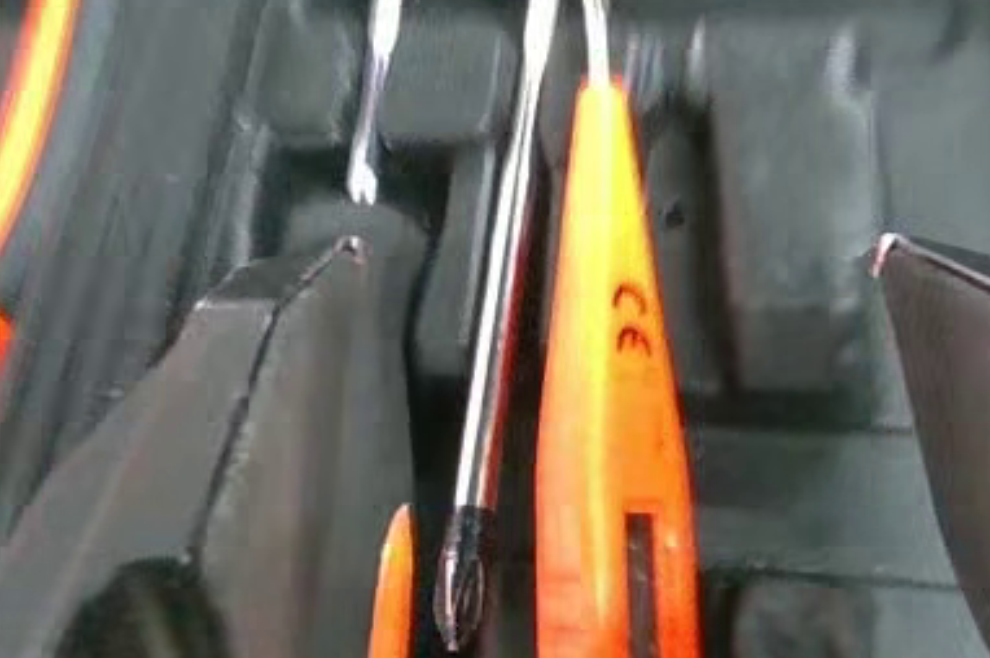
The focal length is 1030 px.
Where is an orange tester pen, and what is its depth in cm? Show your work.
Location: (605, 477)
Opposite edges: (540, 398), (677, 395)
Size in pixels = sqrt((677 - 540)^2 + (398 - 395)^2) = 137 px
Real size ≈ 1.5 cm
Distance from the camera = focal length * real size / size in pixels = 1030 * 1.5 / 137 = 11.3 cm
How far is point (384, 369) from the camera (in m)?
0.119
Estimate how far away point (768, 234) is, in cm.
12.3
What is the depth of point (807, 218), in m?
0.123
